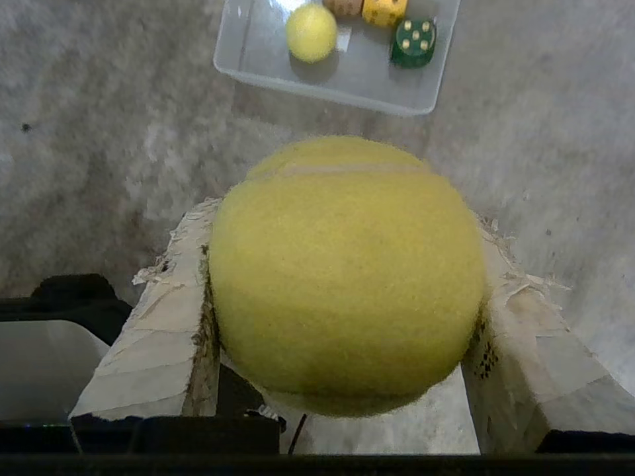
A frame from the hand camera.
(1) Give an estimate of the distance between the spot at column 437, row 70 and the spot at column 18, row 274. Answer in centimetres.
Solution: about 64.0 cm
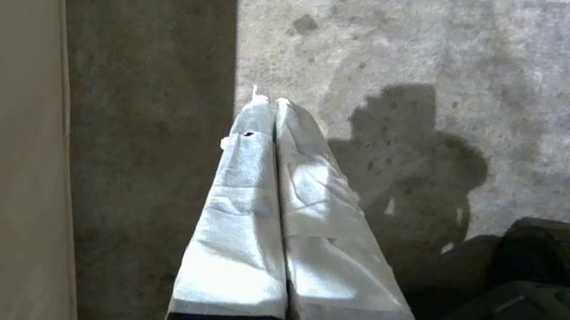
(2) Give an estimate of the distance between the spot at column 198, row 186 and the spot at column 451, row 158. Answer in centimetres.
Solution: about 28.2 cm
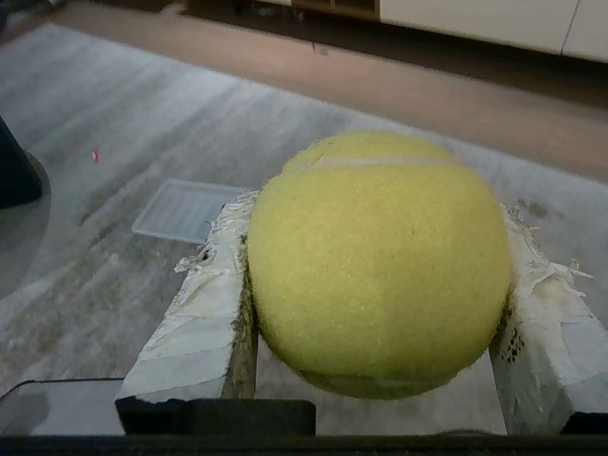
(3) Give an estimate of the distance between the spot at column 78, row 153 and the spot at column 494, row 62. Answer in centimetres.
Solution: about 136.9 cm
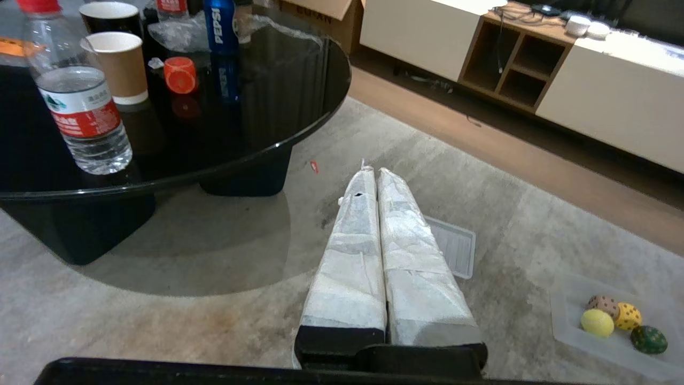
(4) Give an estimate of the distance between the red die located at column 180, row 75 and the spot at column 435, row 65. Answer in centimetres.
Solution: about 140.4 cm
